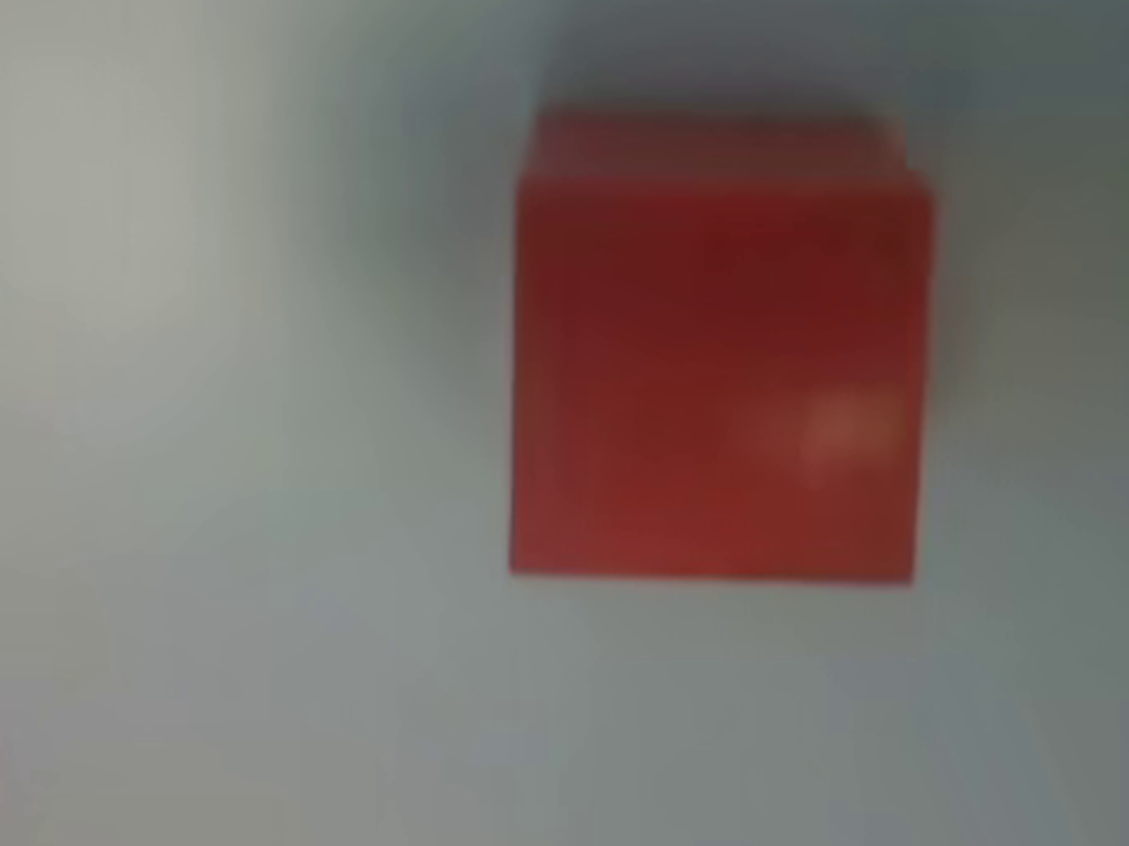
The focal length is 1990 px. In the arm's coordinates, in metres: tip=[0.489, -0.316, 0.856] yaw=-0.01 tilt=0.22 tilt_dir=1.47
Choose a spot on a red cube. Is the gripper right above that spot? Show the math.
Red cube: at (722, 343)
Going straight down, the gripper lands at: (716, 406)
Gap right in the image ~ 0.000 m
Gap up in the image ~ 0.006 m
Image right, in the arm's axes = (cos(yaw), sin(yaw)) = (cos(-0.01), sin(-0.01)) = (1.000, -0.010)
Image up, in the arm's axes = (-sin(yaw), cos(yaw)) = (0.010, 1.000)
Move = gap right * image right + gap up * image up = 0.000 * (1.000, -0.010) + 0.006 * (0.010, 1.000) = (0.000, 0.006) m
Goal = tip + move = (0.489, -0.316) + (0.000, 0.006) = (0.489, -0.310) m
Length of the move = sqrt(0.000**2 + 0.006**2) = 0.006 m
Lined up (within 0.02 m)? 0.006 < 0.02, so yes
